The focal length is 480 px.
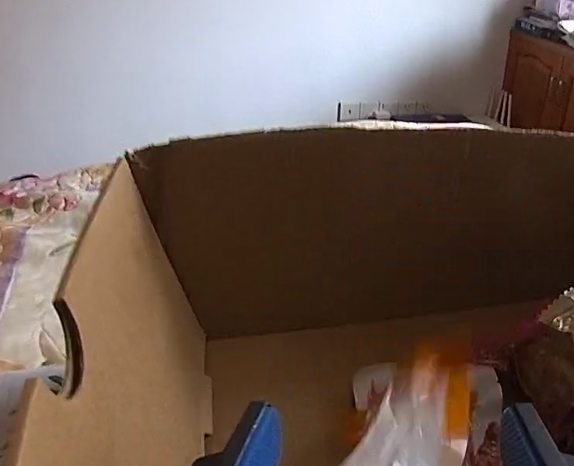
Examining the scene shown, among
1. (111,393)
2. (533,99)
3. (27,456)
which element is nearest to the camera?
(27,456)

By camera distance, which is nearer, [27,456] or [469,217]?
[27,456]

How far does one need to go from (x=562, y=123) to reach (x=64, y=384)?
1860 millimetres

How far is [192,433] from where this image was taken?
0.677 feet

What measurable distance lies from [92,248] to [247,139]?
90mm

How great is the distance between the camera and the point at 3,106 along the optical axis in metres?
1.628

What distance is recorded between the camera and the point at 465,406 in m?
0.185

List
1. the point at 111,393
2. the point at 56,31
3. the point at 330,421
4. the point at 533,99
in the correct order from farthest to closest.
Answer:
the point at 533,99 > the point at 56,31 > the point at 330,421 > the point at 111,393

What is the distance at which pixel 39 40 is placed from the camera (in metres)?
1.534

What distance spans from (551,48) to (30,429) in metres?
1.949

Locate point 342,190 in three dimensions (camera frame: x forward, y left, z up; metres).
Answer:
(0.234, -0.027, 0.021)

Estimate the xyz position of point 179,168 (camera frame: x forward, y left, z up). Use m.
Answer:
(0.222, 0.052, 0.031)

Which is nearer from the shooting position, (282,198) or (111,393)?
(111,393)

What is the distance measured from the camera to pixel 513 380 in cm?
20.4

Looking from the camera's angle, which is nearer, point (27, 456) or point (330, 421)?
point (27, 456)

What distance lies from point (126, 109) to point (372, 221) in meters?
1.738

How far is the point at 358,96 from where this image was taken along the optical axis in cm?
190.5

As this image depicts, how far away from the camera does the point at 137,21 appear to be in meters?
1.588

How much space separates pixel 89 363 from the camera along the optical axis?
13.5 centimetres

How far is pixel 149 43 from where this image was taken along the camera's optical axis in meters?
1.646

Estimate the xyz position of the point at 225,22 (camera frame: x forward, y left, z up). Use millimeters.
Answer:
(1658, 260, 782)

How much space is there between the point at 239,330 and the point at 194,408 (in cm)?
6.6

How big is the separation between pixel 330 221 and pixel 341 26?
1.694m
